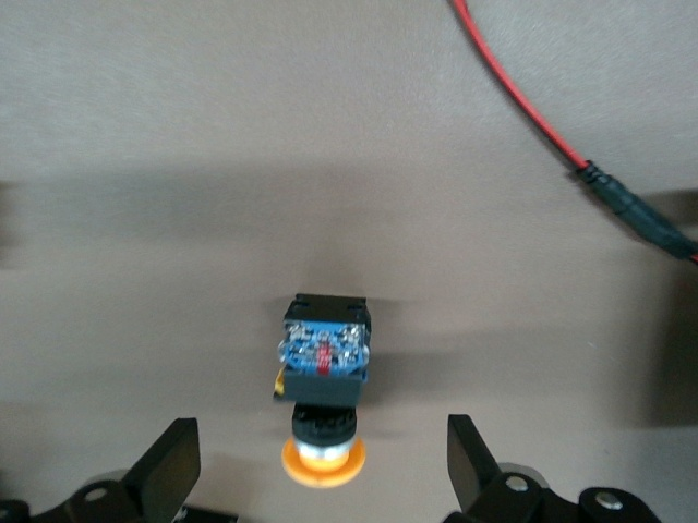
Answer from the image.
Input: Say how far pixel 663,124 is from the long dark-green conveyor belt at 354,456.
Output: This image doesn't seem to have a long dark-green conveyor belt in it.
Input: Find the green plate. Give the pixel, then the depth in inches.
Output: There isn't a green plate in this view.
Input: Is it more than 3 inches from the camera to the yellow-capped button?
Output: Yes.
